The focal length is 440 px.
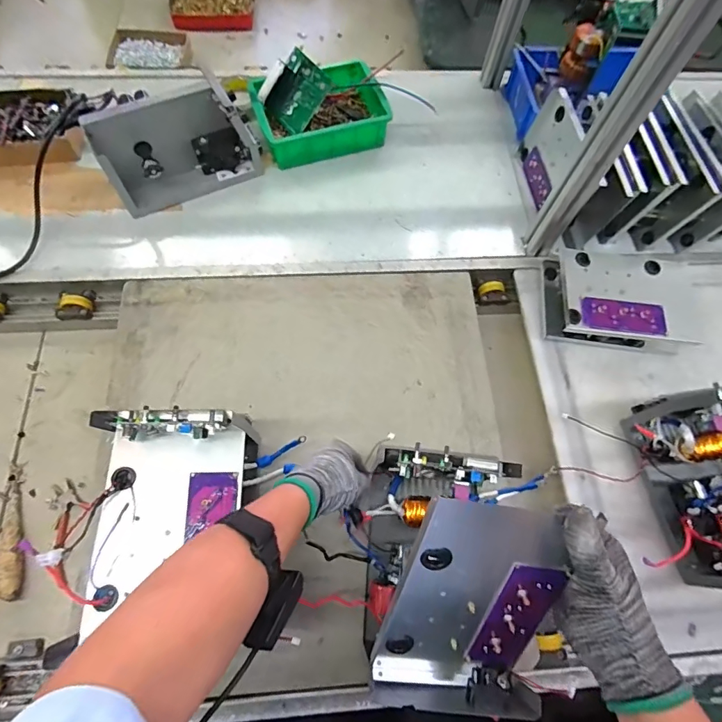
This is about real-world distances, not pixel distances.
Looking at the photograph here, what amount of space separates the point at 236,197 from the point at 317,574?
650 mm

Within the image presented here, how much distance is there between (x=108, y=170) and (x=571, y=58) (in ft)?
2.726

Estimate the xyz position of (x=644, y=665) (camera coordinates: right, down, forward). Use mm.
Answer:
(210, 226, 323)

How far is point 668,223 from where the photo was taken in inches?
30.17

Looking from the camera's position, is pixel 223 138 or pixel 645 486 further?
pixel 223 138

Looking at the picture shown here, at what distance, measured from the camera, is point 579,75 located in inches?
31.68

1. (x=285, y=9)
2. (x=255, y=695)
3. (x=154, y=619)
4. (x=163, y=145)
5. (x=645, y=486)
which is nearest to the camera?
(x=154, y=619)

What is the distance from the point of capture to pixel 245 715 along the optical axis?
0.521 m

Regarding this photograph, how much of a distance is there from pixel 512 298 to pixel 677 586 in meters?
0.493

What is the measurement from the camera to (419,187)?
857 mm

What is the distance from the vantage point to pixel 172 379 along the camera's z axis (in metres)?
0.678

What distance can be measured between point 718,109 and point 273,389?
36.71 inches

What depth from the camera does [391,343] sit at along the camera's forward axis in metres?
0.719

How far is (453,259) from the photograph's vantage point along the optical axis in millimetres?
798

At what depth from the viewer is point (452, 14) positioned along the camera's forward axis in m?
1.066

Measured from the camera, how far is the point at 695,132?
745 mm

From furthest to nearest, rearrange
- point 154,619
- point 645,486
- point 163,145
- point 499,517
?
point 163,145 → point 645,486 → point 499,517 → point 154,619

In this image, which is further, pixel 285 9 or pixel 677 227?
pixel 285 9

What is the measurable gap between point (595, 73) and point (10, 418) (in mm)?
1177

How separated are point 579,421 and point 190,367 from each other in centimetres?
62.0

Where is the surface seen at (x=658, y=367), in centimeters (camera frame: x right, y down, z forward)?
(49.8, 1.1, 72.8)

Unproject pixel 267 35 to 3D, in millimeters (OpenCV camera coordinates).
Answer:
(-241, -839, 1122)

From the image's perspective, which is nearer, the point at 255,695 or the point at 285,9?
the point at 255,695
